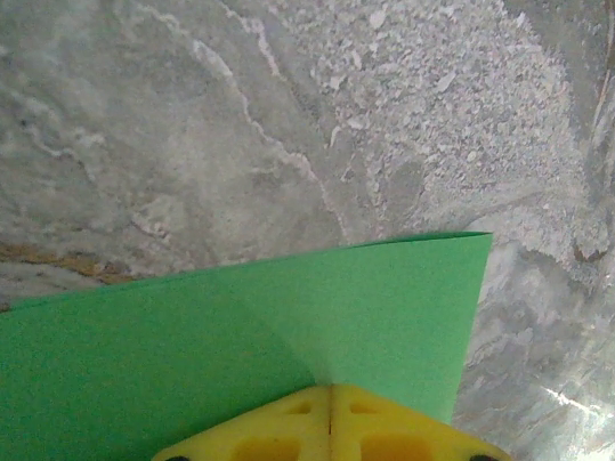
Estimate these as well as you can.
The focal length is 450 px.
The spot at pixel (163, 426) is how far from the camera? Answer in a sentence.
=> The depth of the spot at pixel (163, 426) is 69 millimetres.
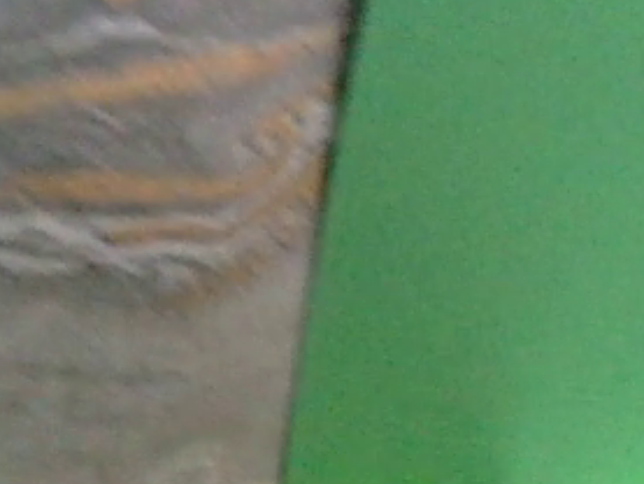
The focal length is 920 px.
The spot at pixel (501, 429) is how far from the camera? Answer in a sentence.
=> The depth of the spot at pixel (501, 429) is 85 millimetres.
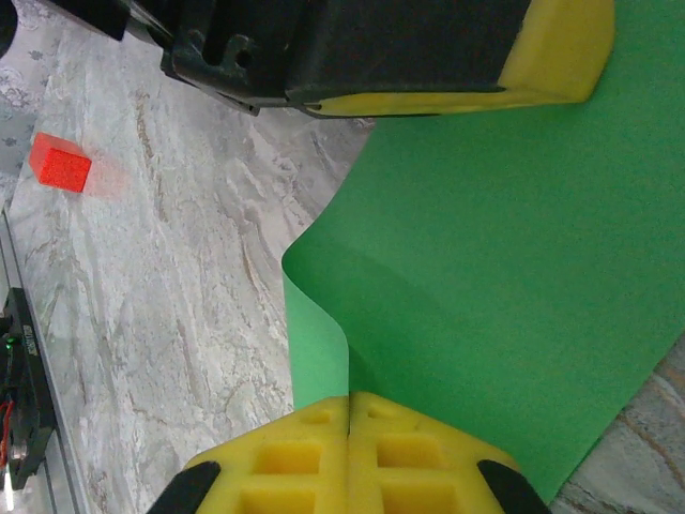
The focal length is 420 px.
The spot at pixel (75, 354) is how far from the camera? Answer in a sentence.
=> The depth of the spot at pixel (75, 354) is 294 millimetres.
